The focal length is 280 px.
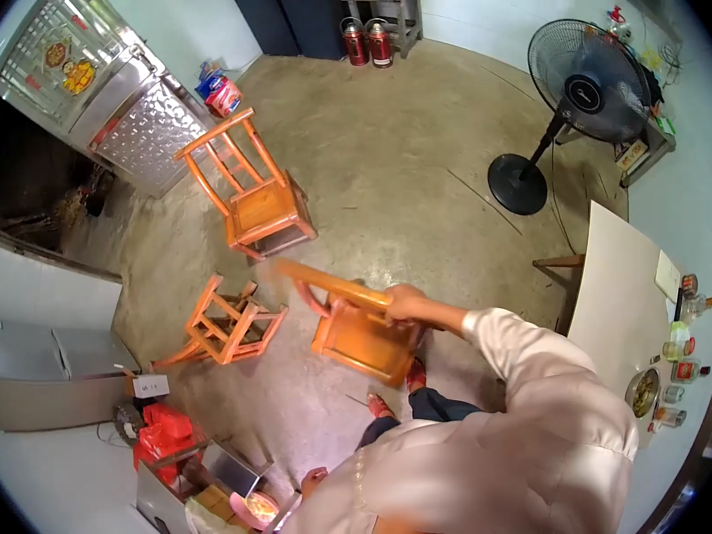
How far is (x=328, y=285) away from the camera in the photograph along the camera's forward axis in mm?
622

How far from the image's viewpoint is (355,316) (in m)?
0.987

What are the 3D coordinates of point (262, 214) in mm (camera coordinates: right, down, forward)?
(-430, -239, 1190)

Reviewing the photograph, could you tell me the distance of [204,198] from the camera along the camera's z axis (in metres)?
1.732

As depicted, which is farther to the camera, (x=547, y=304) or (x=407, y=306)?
(x=547, y=304)

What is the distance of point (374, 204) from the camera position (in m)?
1.405

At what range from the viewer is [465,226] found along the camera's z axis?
1354 mm

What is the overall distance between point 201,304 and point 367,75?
5.816 ft

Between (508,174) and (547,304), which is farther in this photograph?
(508,174)

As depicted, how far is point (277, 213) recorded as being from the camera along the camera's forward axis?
1189mm

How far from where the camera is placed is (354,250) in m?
1.396

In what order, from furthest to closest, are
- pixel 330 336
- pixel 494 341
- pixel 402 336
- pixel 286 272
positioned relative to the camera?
pixel 330 336, pixel 402 336, pixel 286 272, pixel 494 341

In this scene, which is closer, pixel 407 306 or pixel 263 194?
pixel 407 306

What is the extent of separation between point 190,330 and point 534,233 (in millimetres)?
1845

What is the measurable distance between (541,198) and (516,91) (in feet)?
2.782

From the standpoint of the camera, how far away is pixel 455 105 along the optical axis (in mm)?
1364

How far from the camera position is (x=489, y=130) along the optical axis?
136.0 centimetres

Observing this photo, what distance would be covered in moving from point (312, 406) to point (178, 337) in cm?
97.9

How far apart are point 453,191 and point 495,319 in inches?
44.99

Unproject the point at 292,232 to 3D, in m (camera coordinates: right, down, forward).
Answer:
(-0.357, -0.191, 1.504)

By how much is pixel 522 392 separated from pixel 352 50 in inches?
89.05

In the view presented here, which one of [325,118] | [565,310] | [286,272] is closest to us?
[286,272]

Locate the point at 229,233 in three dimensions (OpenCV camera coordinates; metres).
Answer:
(-0.604, -0.157, 1.210)
